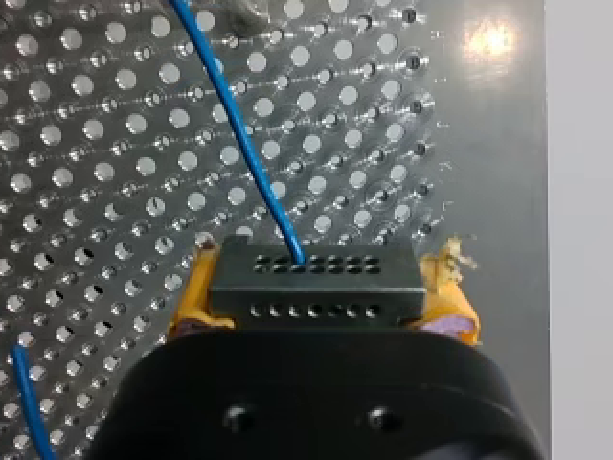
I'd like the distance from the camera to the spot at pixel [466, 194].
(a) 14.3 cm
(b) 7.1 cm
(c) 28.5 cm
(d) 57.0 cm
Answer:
c
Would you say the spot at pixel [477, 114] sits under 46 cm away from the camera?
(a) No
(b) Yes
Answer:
b
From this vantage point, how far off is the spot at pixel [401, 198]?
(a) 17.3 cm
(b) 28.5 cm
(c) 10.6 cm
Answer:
b
